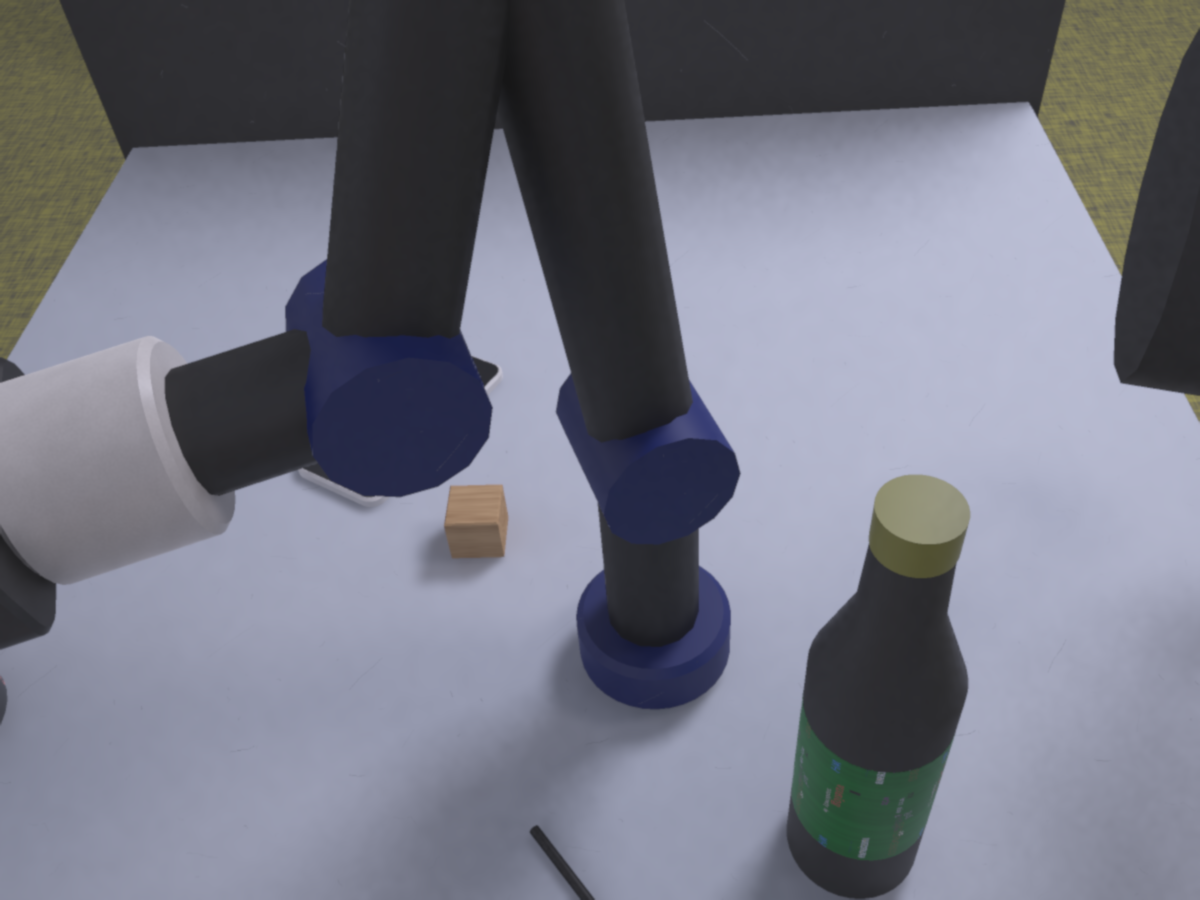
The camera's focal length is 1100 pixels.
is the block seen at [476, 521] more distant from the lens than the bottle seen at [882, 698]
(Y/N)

Y.

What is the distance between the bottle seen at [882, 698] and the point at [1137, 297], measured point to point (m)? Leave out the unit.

0.159

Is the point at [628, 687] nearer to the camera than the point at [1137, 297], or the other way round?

point at [1137, 297]

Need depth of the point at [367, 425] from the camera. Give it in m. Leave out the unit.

0.365

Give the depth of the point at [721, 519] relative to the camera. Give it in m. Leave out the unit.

0.660

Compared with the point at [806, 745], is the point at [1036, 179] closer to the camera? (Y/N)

N.

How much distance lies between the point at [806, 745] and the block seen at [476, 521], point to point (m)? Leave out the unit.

0.253

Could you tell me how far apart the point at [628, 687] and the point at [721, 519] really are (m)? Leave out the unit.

0.142

